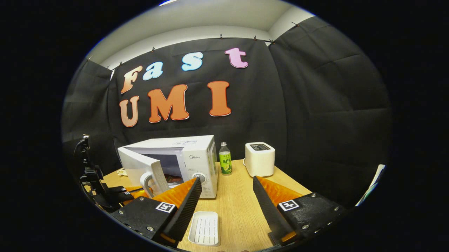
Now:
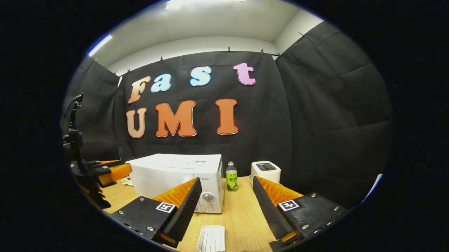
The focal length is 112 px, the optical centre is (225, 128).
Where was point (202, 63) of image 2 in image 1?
[194, 49]
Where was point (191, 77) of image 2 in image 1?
[183, 63]
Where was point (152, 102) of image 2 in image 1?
[145, 89]
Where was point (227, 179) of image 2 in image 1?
[221, 161]
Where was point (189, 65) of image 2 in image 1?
[181, 52]
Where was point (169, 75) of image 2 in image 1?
[160, 63]
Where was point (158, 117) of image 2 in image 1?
[150, 103]
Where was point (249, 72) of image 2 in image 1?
[242, 56]
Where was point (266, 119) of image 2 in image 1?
[259, 100]
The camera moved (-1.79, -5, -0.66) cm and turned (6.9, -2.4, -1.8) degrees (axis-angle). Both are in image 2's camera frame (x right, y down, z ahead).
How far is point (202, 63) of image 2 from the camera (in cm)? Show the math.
Same point in image 1: (194, 49)
Lens distortion: too large to triangulate
Estimated depth ~ 84.4 cm
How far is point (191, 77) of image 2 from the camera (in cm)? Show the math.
Same point in image 1: (183, 63)
Lens distortion: too large to triangulate
Estimated depth ~ 82.6 cm
